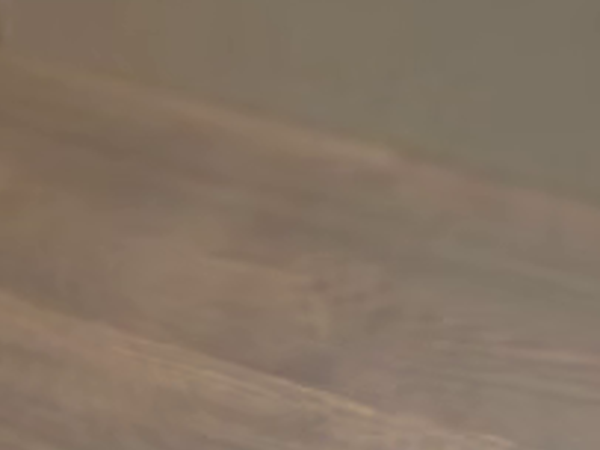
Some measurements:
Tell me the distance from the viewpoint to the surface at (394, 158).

96.2cm.

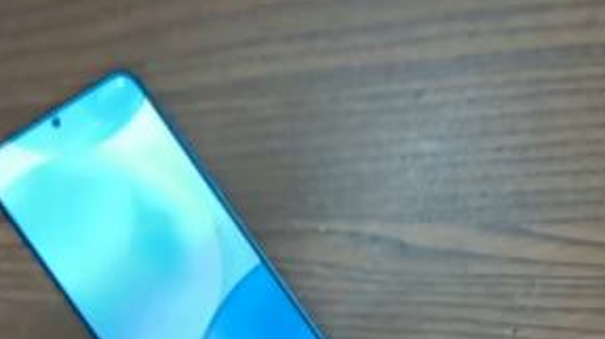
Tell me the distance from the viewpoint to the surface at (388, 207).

30.5cm.

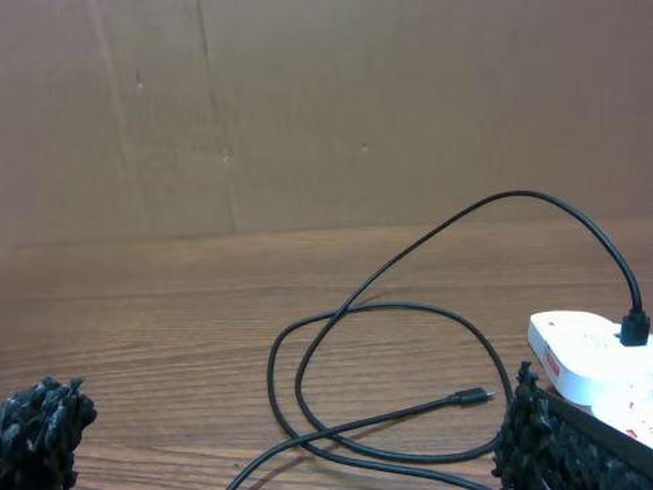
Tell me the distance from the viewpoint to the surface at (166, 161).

61.3cm.

